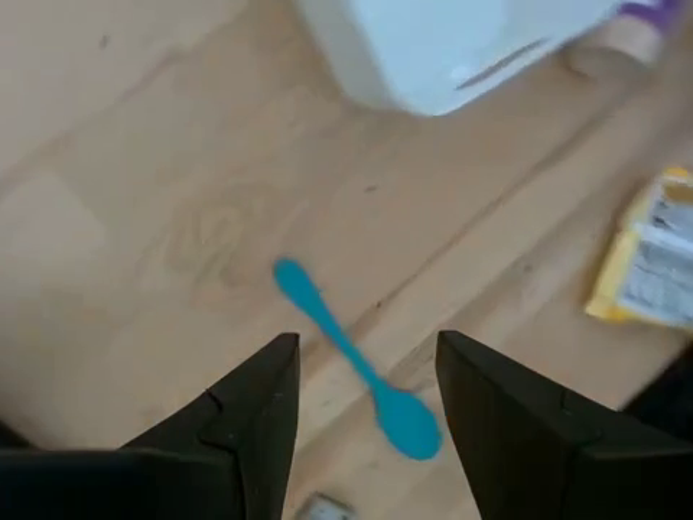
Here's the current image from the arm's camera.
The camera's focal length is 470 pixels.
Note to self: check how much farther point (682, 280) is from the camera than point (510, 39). 0.061m.
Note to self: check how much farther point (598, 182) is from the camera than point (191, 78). 0.104m.
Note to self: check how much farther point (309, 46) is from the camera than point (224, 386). 0.186m.
